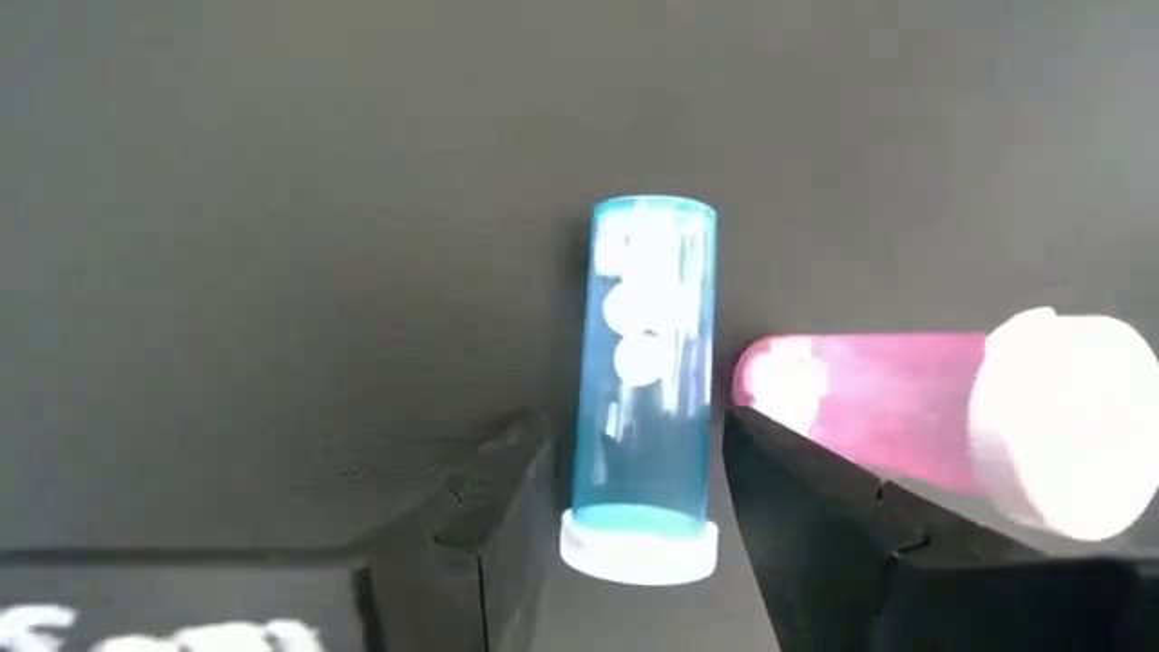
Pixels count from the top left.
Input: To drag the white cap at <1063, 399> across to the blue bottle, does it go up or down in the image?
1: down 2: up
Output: 1
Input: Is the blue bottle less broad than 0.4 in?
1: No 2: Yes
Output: 1
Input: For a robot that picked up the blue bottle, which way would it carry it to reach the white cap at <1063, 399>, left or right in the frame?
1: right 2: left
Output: 1
